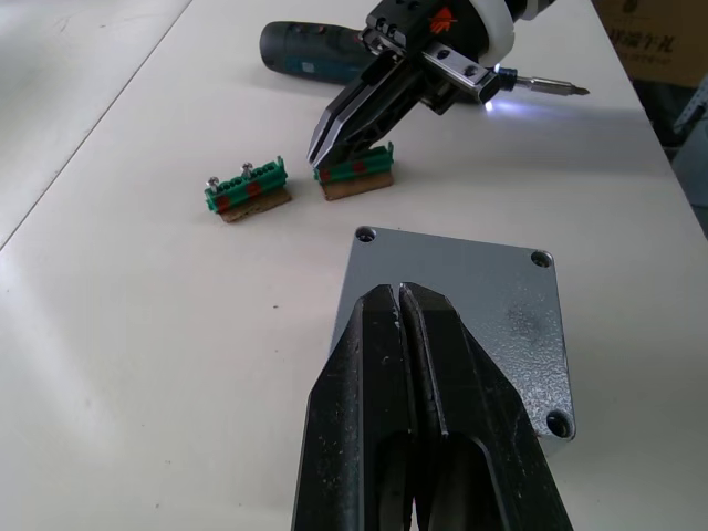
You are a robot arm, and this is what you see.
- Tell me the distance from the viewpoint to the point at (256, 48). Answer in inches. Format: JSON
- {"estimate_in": 14.1}
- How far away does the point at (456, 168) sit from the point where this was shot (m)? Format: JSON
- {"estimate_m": 0.276}
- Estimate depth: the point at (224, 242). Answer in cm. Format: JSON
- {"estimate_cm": 24.1}
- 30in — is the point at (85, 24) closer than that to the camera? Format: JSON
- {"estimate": true}
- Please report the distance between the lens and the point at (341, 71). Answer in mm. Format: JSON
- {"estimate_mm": 307}
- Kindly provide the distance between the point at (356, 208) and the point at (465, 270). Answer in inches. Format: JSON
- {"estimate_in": 4.3}
